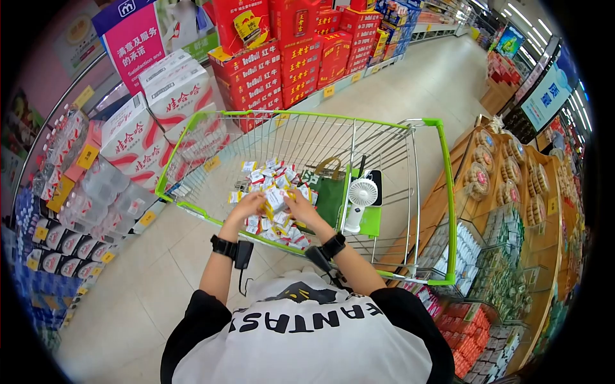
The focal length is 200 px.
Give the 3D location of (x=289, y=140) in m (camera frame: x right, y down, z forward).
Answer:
(-0.078, -0.384, 1.770)

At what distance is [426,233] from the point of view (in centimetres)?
86.0

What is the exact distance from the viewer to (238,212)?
0.448 meters

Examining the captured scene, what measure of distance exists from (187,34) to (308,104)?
157.4 centimetres

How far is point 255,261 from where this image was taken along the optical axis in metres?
1.172

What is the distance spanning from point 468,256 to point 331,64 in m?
1.705

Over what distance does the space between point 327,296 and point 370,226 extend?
0.374 m

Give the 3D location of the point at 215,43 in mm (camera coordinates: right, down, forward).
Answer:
(-977, -1642, 1744)

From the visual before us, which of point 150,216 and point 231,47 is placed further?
point 150,216

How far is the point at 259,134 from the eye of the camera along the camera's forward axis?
1.788m

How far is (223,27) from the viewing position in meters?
0.727

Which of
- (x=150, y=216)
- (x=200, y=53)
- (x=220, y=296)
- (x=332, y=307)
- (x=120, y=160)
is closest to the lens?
(x=332, y=307)

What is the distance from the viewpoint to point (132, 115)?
0.718 metres

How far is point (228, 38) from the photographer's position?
2.617 ft

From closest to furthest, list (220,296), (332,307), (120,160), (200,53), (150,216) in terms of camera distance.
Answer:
(332,307) < (220,296) < (120,160) < (150,216) < (200,53)

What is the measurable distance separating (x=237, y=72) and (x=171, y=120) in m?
0.473

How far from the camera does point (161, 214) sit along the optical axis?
128.4cm

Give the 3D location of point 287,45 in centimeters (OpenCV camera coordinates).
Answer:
(-6.1, -86.1, 101.8)

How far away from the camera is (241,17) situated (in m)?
0.716

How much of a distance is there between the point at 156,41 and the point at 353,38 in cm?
194.7

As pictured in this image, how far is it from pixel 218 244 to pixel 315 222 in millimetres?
224

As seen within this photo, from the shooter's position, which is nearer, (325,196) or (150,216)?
(325,196)

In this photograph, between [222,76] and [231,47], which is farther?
[222,76]
